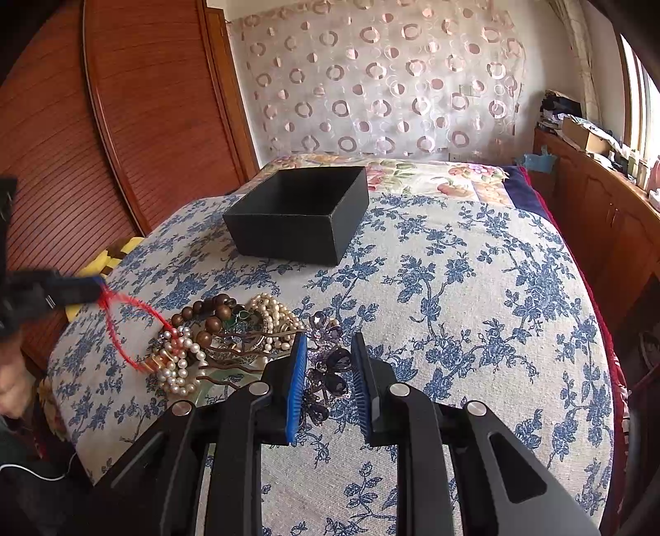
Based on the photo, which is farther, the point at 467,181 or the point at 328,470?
the point at 467,181

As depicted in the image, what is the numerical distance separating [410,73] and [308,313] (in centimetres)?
203.0

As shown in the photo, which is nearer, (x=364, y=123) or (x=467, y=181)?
(x=467, y=181)

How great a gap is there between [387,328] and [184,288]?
229mm

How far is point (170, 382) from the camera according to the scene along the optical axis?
162mm

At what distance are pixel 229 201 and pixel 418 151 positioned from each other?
73.48 inches

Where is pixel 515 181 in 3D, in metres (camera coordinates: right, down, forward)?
(0.911, -0.474, 0.926)

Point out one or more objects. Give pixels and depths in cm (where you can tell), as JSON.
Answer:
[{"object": "red string bracelet", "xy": [123, 325]}, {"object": "purple flower brooch", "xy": [327, 363]}, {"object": "floral cover", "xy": [433, 173], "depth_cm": 107.5}, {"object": "open black box", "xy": [297, 215]}, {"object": "wooden wardrobe", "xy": [103, 123]}]

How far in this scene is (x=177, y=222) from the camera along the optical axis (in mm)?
422

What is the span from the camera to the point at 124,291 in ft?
0.949

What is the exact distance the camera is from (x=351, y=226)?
26.4 centimetres

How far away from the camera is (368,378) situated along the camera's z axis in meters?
0.086

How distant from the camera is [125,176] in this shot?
66.9 centimetres

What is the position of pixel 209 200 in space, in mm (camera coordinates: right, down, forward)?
(-246, -162, 469)

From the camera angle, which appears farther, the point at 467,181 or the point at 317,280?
the point at 467,181

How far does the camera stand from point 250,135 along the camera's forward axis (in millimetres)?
2059

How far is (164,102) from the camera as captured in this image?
727 mm

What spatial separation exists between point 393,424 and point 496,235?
263mm
